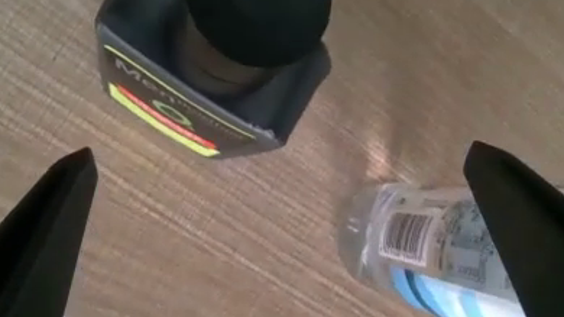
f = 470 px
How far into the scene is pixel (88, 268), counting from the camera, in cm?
20.9 cm
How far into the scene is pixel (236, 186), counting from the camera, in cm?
23.5 cm
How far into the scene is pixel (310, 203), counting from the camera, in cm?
24.9 cm
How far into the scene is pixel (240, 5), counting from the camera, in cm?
9.6 cm
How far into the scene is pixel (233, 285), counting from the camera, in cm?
23.3 cm
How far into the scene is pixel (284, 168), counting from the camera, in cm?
24.4 cm
